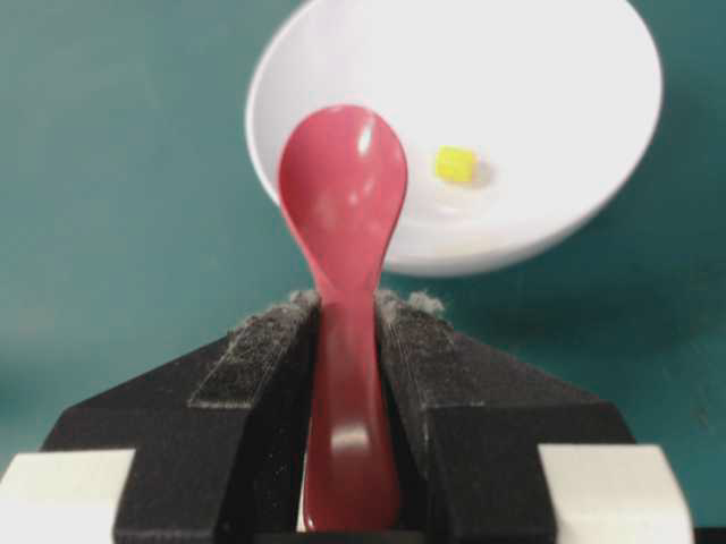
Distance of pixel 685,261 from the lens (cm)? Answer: I'd say 29.4 centimeters.
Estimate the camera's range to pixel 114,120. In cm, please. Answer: Somewhere near 39.7 centimeters.
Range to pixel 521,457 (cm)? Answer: 8.1 centimeters from the camera.
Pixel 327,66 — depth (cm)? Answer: About 32.2 centimeters from the camera.
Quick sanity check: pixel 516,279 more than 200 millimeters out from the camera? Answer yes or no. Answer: yes
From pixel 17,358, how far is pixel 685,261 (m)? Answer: That's roughly 0.292 meters.
